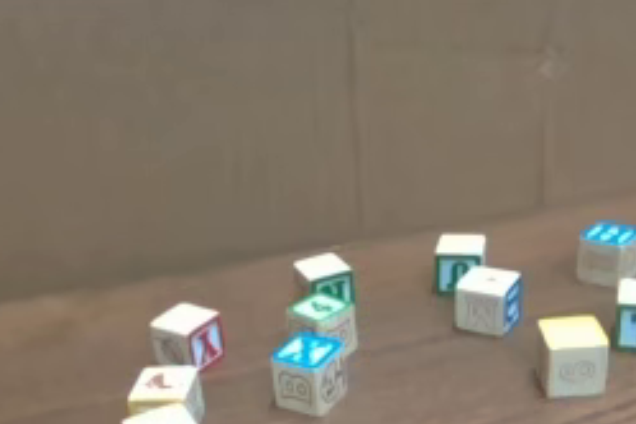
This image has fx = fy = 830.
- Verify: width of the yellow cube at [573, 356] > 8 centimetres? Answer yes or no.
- No.
